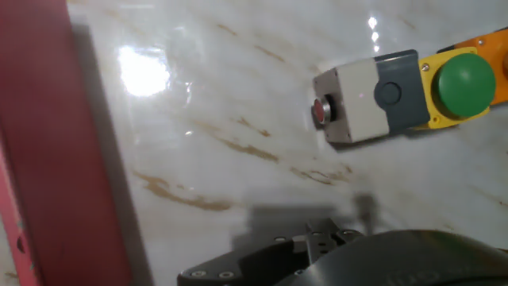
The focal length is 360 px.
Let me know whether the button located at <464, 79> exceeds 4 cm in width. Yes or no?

yes

